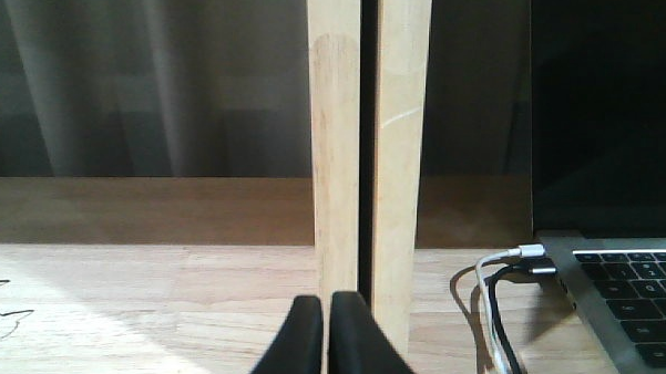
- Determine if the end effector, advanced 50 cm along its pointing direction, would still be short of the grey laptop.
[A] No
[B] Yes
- A
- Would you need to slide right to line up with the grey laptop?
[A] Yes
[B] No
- A
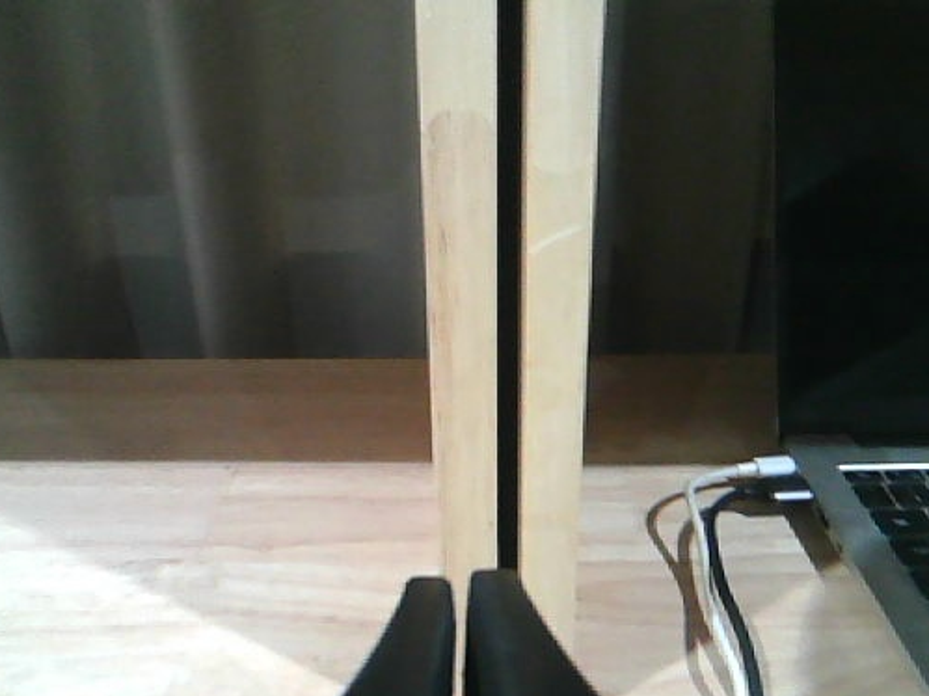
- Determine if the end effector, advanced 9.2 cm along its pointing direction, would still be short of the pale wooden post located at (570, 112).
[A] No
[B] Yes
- B
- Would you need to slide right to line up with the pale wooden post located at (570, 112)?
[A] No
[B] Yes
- B
